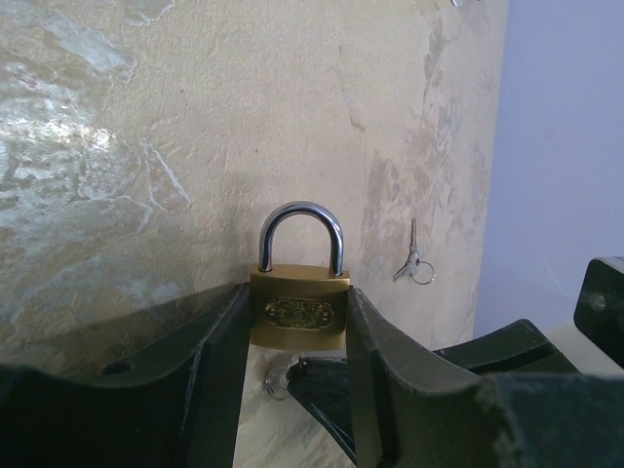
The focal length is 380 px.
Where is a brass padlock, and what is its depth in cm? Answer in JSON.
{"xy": [297, 299], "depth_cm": 14.0}
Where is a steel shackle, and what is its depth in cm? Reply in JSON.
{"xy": [293, 209], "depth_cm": 13.9}
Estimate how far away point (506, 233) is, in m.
0.590
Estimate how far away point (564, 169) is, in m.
0.542
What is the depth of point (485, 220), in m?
0.553
